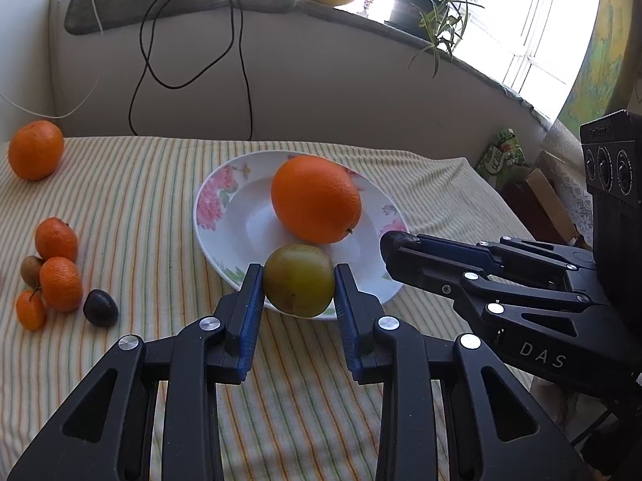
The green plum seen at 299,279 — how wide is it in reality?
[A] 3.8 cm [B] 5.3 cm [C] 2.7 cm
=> [C]
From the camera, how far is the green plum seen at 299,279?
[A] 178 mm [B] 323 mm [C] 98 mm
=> [C]
